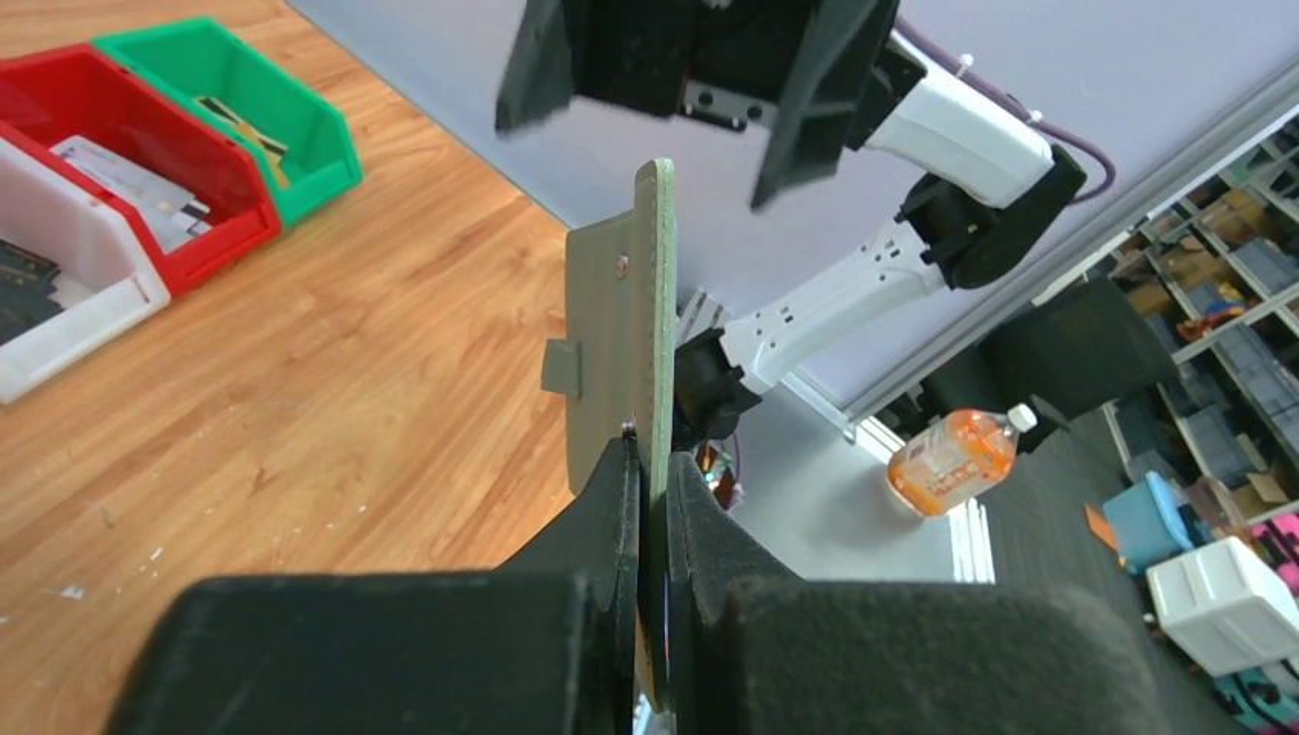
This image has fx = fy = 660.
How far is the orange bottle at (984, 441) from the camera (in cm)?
84.8
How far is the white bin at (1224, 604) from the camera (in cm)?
279.0
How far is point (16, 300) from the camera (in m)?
0.420
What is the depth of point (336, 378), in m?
0.543
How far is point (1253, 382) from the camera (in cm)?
399.2
